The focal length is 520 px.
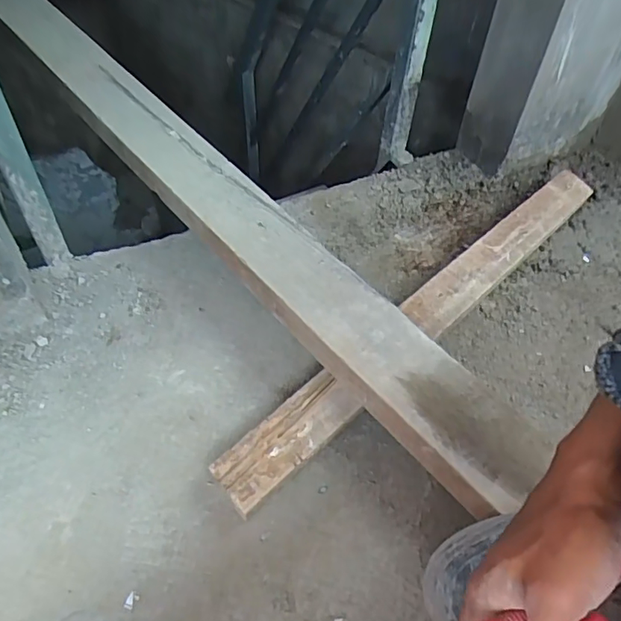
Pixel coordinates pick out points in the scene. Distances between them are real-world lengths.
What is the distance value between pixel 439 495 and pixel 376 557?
0.097 m

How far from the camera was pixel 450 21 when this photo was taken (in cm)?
103.1

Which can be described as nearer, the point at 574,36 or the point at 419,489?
the point at 419,489

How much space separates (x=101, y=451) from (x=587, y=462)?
1.657ft

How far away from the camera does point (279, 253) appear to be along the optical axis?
65.5 centimetres

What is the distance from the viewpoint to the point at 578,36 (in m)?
0.741

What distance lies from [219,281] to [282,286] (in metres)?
0.176

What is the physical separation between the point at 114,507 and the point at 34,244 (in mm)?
393

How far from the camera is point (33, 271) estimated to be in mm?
746

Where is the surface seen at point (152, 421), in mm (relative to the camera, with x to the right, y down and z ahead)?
(-189, 133, 624)

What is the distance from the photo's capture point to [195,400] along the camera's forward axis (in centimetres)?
64.1

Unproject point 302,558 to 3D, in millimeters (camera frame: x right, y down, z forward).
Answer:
(-8, 254, 533)

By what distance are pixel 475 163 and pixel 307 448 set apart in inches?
25.66

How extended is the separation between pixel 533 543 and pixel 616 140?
911mm

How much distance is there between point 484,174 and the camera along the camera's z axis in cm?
93.6

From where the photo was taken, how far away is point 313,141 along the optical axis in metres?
1.421

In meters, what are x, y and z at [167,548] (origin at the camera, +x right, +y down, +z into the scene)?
(-0.147, 0.245, 0.534)

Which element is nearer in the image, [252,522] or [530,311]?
[252,522]

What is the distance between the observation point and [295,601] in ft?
1.671

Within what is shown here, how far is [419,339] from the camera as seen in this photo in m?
0.595

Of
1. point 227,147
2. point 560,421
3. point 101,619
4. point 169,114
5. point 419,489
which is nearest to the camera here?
point 101,619

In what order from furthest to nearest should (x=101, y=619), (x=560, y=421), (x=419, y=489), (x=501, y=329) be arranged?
(x=501, y=329)
(x=560, y=421)
(x=419, y=489)
(x=101, y=619)

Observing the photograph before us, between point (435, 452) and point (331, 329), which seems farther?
point (331, 329)
